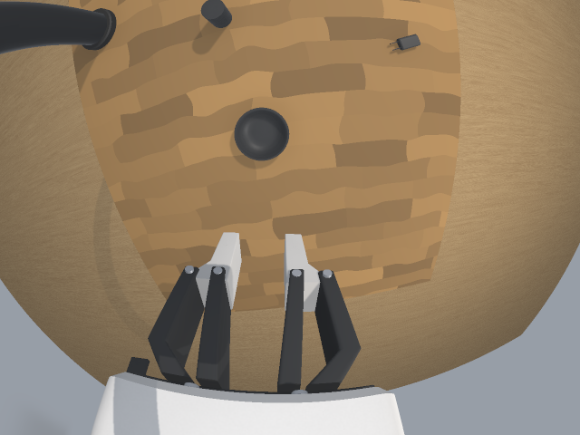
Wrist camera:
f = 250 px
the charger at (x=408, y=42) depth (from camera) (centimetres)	33
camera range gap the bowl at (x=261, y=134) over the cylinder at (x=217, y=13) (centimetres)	16
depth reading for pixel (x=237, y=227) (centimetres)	53
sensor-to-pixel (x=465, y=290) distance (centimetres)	193
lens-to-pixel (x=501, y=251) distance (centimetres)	171
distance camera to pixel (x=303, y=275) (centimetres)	12
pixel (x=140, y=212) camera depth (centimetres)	50
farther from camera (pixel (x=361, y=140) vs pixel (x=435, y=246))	pixel (x=435, y=246)
